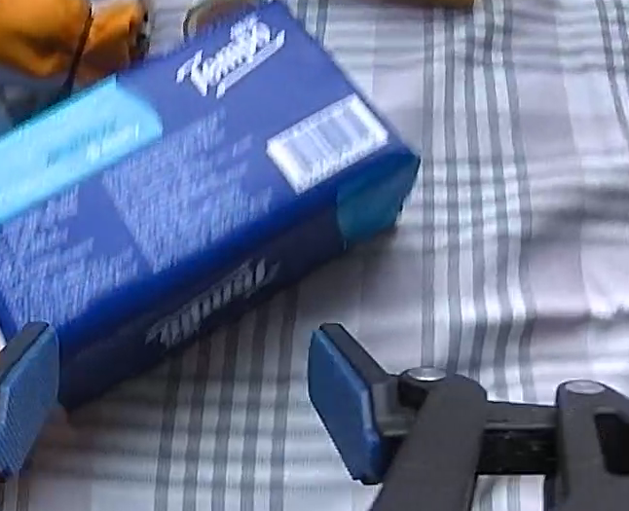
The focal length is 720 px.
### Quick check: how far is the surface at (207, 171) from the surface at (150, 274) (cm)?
Approximately 4.3 cm

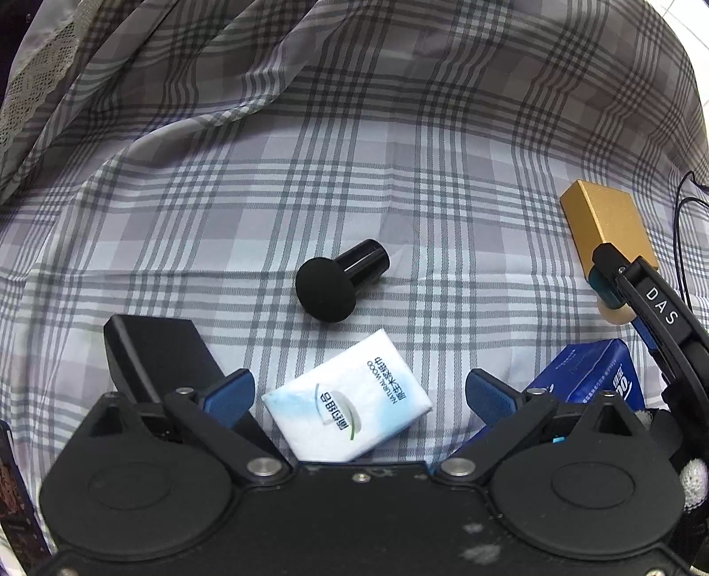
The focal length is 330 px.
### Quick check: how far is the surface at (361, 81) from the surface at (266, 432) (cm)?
Approximately 27.4 cm

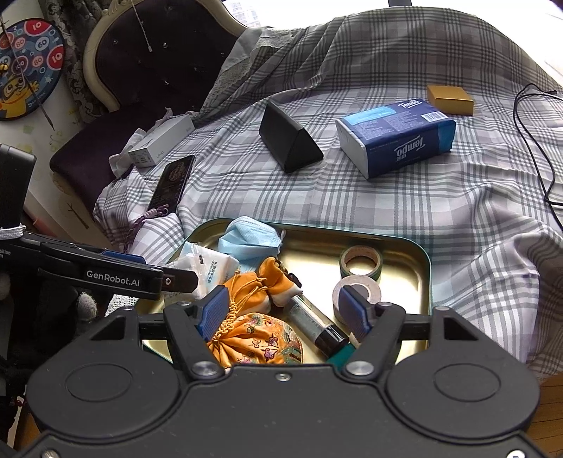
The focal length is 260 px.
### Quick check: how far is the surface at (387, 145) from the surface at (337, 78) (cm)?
Approximately 39.1 cm

